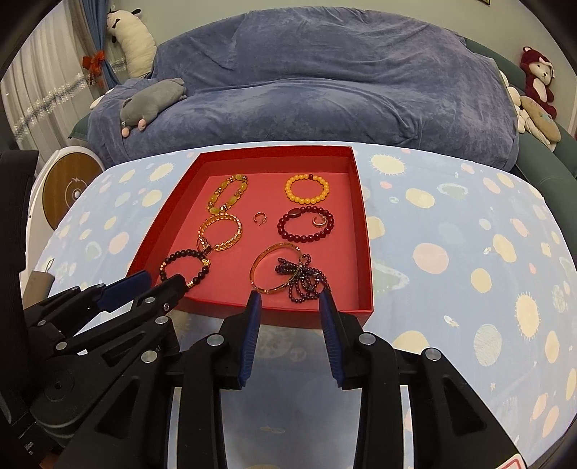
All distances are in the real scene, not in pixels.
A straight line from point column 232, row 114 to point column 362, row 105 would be 19.9 inches long.
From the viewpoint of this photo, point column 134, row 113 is 30.6 inches away.
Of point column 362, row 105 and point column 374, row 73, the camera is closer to point column 362, row 105.
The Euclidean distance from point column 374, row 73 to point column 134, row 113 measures 47.8 inches.
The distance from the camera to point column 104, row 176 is 19.0 inches.
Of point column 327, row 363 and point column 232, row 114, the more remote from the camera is point column 232, row 114.
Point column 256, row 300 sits 4.4 inches from the camera.
